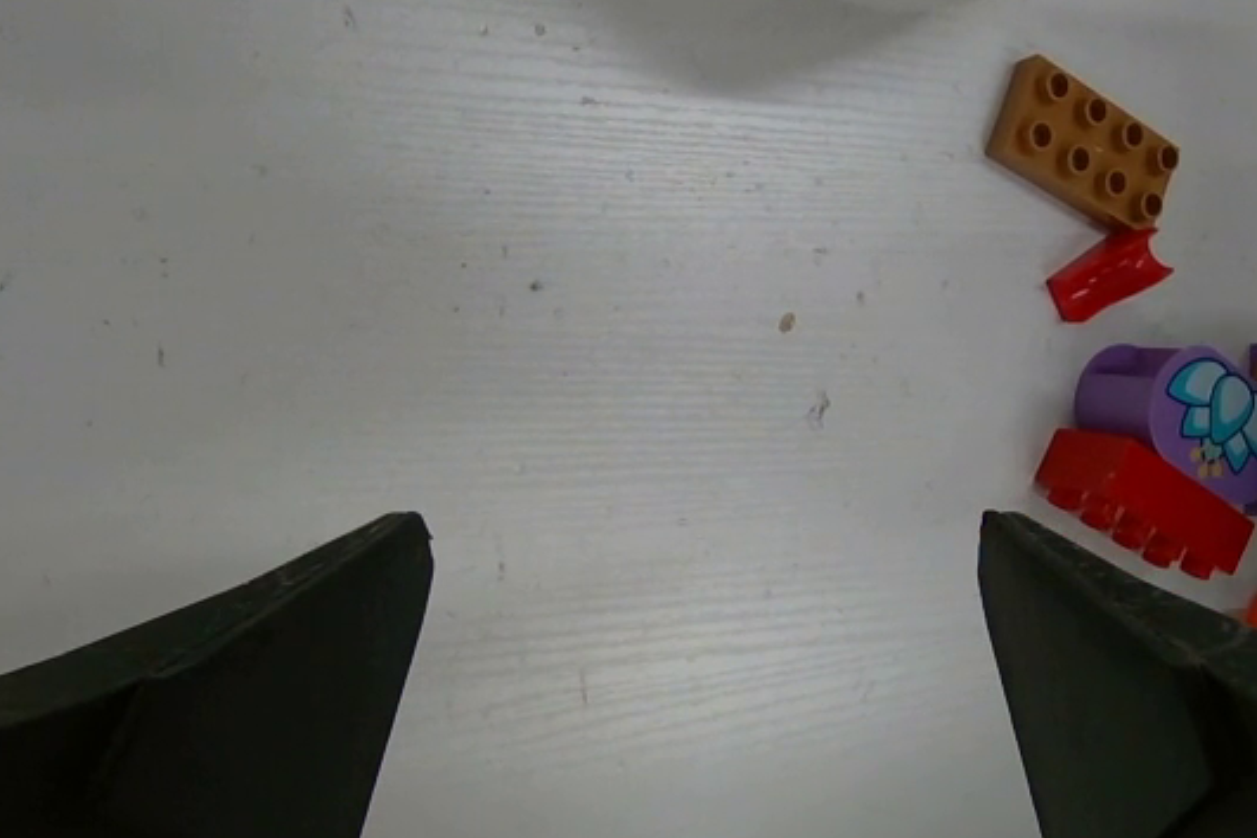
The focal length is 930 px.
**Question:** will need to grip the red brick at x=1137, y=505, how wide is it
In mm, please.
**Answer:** About 28 millimetres

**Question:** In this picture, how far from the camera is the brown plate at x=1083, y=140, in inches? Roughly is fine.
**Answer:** About 11 inches

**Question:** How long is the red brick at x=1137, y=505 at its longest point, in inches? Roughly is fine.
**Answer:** About 3 inches

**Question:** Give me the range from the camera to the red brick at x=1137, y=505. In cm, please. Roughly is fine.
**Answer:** About 28 centimetres

